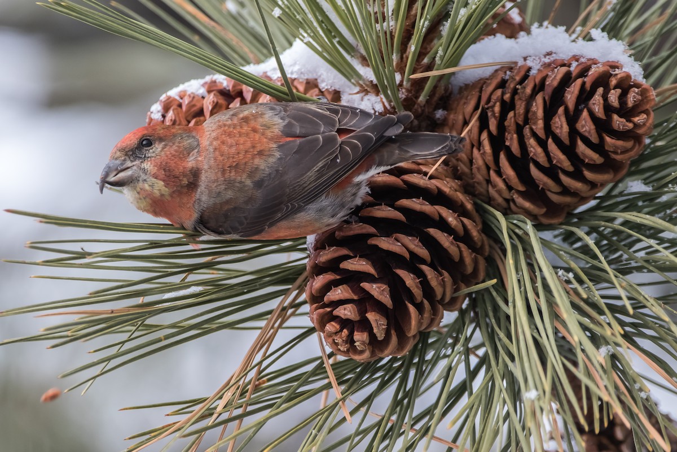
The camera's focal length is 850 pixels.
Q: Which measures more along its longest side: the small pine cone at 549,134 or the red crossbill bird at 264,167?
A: The red crossbill bird.
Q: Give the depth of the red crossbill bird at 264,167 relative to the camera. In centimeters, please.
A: Approx. 37.1 centimetres.
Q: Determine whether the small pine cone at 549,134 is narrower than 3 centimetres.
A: No.
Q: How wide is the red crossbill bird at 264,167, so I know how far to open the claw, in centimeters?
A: Approx. 5.8 centimetres.
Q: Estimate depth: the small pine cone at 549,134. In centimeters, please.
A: Approx. 31.1 centimetres.
